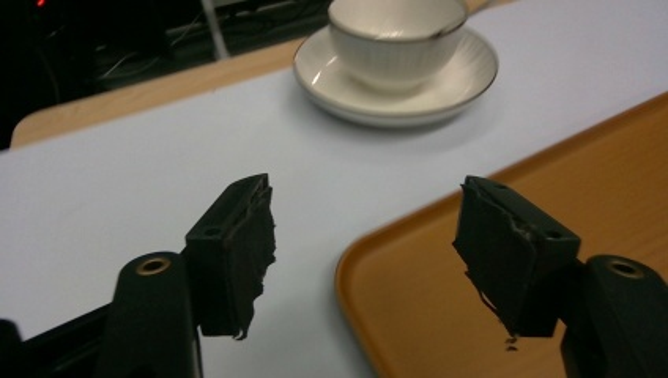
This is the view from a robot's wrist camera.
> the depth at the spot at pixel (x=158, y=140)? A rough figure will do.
0.30 meters
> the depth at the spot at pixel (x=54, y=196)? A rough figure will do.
0.26 meters
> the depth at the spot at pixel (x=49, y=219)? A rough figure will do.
0.25 meters
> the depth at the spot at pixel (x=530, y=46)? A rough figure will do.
0.37 meters
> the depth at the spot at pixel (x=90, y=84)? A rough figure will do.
1.43 meters
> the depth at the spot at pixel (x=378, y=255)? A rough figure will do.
0.21 meters
